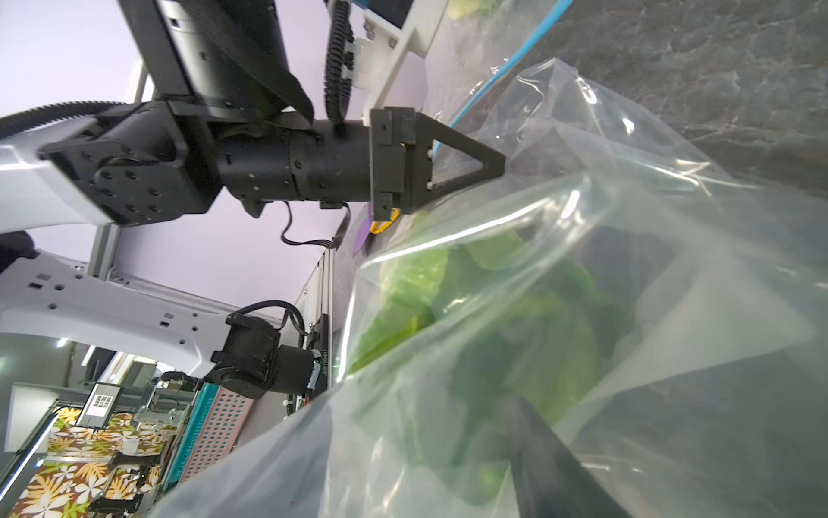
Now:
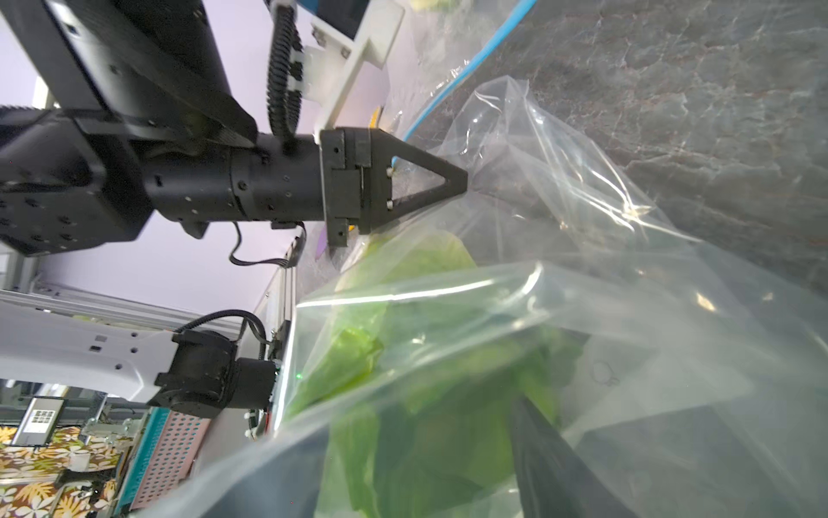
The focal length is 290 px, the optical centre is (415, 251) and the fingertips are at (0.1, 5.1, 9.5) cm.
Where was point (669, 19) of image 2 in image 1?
[718, 1]
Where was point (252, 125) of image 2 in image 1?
[311, 107]
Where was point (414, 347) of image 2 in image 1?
[457, 305]
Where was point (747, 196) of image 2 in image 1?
[807, 165]
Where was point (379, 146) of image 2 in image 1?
[422, 127]
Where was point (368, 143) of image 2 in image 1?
[413, 120]
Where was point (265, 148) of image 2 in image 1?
[319, 131]
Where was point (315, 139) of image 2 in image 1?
[364, 121]
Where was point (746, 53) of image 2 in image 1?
[803, 26]
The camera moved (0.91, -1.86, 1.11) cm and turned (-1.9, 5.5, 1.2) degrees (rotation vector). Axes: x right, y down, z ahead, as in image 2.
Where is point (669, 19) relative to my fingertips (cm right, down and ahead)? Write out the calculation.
In image 1: (718, 1)
Lens distortion: small, but non-square pixels can throw off triangulation
Estimated depth ≈ 16.6 cm
Right of the camera ≈ 14.6 cm
Down from the camera ≈ -12.4 cm
From the fingertips = (right, down, depth) - fingertips = (14.6, -12.4, 16.6) - (0.1, 5.1, 9.5) = (14.5, -17.5, 7.1) cm
Is that point where the fingertips would close? no
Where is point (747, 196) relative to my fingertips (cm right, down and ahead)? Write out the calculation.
In image 1: (807, 165)
Lens distortion: small
With the camera's turn undone = (807, 165) rotated by (1.9, -5.5, -1.2) degrees = (739, 158)
Shift in y = 158 - 196 = -38 px
Pixels from centre = 158 - 251 = -93 px
Depth = (focal length * move down - pixels from centre * move ahead) / shift = (290 * (-1.86) - (-93) * 1.11) / (-38) = (-539.4 - (-103.23)) / (-38) = -436.17 / (-38) = 11.5 cm
Right of the camera ≈ 13.2 cm
Down from the camera ≈ -2.0 cm
From the fingertips = (right, down, depth) - fingertips = (13.2, -2.0, 11.5) - (0.1, 5.1, 9.5) = (13.1, -7.1, 2.0) cm
Is that point where the fingertips would close? no
